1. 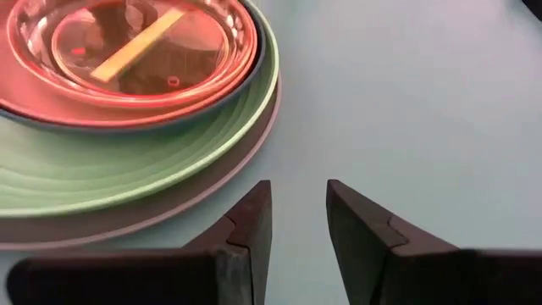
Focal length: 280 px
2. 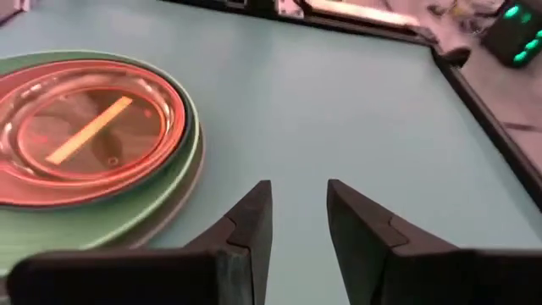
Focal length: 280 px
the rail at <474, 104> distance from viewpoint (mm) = 444
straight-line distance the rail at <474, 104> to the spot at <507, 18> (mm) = 3341
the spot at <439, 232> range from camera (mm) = 289
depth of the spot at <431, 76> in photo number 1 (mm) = 292
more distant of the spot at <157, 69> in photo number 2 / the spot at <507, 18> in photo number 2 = spot at <507, 18> in photo number 2
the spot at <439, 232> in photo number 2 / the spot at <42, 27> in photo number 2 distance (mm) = 587
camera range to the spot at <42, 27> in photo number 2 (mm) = 399
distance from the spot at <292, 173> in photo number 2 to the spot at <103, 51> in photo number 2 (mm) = 319
